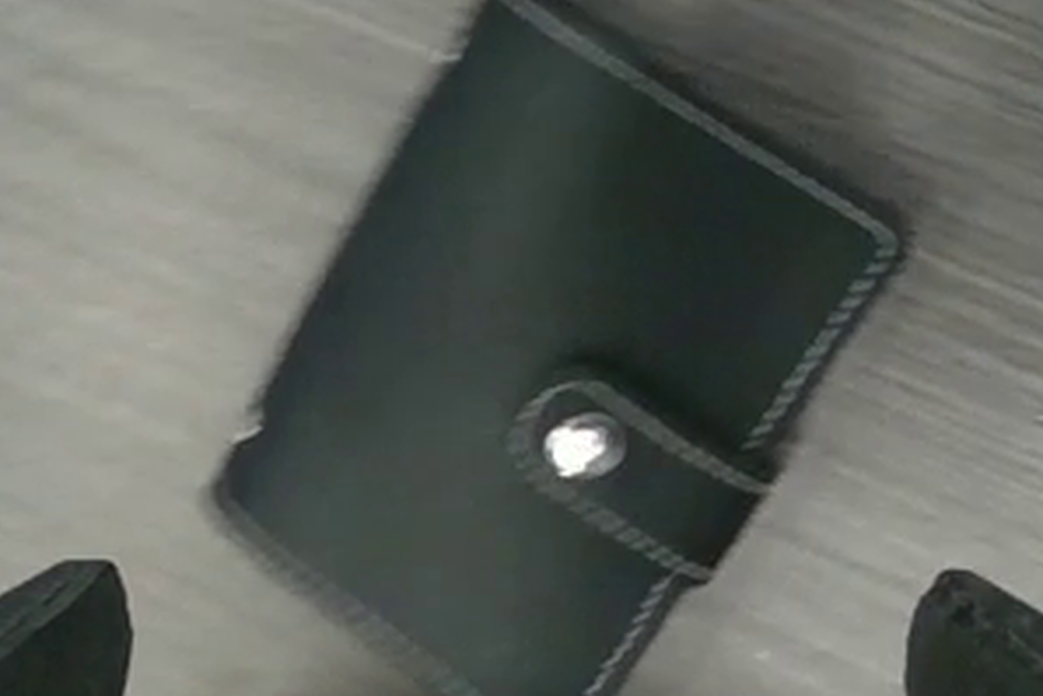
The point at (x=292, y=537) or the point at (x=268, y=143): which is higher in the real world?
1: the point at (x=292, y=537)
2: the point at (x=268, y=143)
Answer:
1: the point at (x=292, y=537)
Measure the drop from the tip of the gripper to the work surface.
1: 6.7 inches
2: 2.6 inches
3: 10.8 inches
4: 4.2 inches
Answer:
4: 4.2 inches
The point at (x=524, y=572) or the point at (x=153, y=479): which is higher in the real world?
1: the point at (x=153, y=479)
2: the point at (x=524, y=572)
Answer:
2: the point at (x=524, y=572)
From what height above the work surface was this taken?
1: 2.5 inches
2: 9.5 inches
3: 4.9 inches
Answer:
2: 9.5 inches
